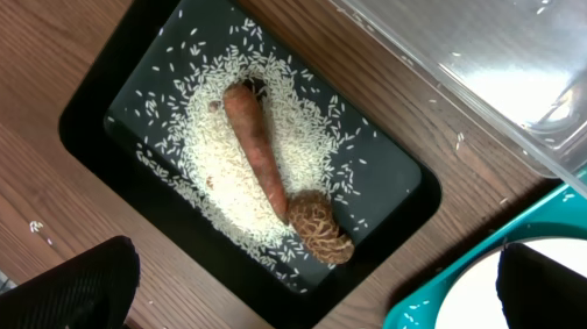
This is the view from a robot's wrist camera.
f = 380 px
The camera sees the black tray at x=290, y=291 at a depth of 347mm.
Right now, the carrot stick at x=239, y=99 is 217mm from the gripper tips.
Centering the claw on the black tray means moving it 26mm to the left and 218mm down.
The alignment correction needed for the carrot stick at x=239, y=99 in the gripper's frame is 62mm to the left and 40mm down.
